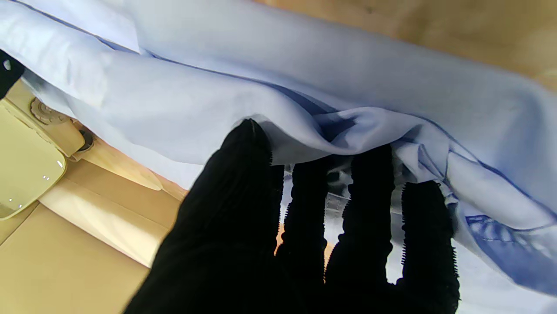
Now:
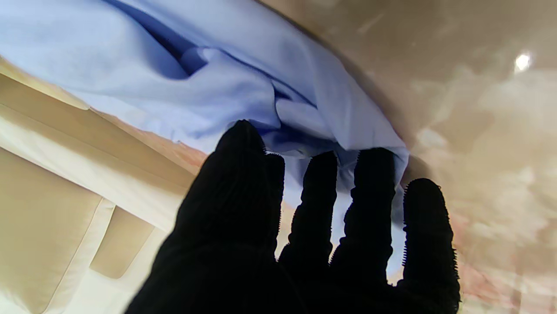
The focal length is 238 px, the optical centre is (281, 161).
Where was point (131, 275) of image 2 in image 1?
out of view
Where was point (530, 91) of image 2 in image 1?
out of view
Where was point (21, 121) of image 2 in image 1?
[105, 205]
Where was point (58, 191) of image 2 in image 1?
[127, 274]
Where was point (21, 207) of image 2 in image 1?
[93, 293]
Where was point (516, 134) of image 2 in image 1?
out of view
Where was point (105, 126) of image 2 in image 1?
[173, 205]
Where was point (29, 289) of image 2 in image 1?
out of view
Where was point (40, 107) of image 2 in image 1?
[120, 192]
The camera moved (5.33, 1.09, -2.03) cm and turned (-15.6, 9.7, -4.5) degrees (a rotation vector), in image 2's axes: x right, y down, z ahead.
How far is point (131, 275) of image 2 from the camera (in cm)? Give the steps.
Match in image 1: out of view, so can't triangulate
Depth by eye ~ 46.2 cm
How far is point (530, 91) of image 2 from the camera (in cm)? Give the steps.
Match in image 1: out of view, so can't triangulate
Depth by eye ~ 7.3 cm
